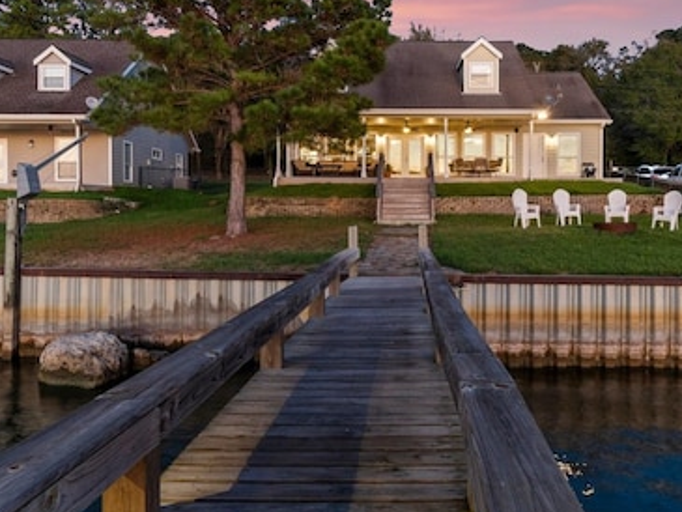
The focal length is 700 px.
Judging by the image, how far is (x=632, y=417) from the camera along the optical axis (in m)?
9.87

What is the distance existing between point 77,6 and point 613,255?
157 ft

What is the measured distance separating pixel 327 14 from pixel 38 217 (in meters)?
13.3

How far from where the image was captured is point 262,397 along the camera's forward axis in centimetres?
568

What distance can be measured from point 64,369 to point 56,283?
2362 millimetres

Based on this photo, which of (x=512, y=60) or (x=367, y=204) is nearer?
(x=367, y=204)

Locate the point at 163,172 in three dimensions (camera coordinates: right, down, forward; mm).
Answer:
(-8684, -4161, 35471)

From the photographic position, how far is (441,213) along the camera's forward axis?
2411cm

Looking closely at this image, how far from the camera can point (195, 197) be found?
100 feet

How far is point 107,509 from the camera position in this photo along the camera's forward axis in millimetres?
3437

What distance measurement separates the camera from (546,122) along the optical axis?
1146 inches

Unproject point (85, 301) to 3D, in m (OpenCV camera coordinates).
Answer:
(-4.82, 0.85, 13.95)

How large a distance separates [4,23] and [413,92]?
36470mm

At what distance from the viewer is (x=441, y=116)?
27429 millimetres

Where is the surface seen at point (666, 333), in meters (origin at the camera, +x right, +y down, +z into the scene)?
(5.68, 1.36, 11.69)

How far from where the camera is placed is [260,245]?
59.0 ft

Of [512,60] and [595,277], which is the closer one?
[595,277]

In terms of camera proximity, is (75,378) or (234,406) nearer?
(234,406)

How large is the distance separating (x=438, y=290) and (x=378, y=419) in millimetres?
1446

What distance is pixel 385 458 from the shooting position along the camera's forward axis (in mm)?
4301

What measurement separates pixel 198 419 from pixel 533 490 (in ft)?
31.9

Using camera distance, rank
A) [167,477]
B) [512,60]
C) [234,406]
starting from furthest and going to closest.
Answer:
[512,60] → [234,406] → [167,477]

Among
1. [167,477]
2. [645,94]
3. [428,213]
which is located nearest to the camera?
[167,477]
